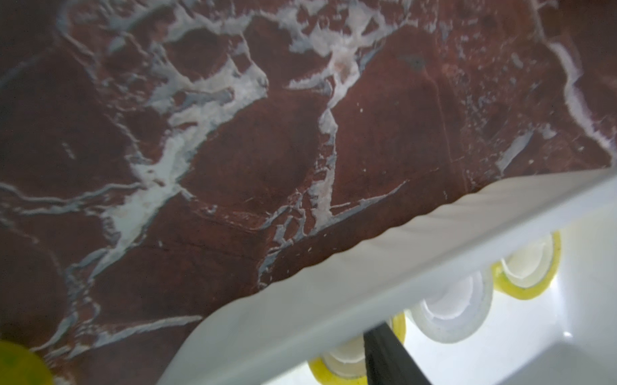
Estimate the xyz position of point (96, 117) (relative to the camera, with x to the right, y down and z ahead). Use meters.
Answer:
(-0.089, -0.030, 0.096)

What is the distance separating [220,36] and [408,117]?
10.0 centimetres

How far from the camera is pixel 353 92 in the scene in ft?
0.379

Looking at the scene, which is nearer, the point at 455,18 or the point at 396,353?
the point at 396,353

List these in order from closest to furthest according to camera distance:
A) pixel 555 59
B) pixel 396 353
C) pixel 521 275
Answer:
pixel 396 353, pixel 521 275, pixel 555 59

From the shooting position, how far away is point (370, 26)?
0.116 m

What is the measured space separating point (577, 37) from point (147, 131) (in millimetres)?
256

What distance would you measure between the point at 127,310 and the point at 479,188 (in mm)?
192

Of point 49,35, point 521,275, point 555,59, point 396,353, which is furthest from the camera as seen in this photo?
point 555,59

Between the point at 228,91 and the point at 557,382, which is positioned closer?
the point at 228,91

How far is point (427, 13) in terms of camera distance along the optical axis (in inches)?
4.77

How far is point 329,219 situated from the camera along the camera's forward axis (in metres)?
0.116

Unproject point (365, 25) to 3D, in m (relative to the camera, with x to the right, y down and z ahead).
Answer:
(0.029, -0.080, 0.115)

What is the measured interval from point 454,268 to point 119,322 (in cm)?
13.2

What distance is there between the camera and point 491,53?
0.130 metres

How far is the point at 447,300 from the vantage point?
0.112m

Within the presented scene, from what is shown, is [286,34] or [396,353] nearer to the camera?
[396,353]

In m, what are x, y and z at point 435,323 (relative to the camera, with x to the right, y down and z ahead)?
(0.062, 0.060, 0.109)

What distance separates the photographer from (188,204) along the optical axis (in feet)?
0.340

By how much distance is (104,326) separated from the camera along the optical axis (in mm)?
99

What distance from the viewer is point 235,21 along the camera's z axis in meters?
0.104

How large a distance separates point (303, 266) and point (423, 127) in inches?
3.78

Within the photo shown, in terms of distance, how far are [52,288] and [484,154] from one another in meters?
0.222
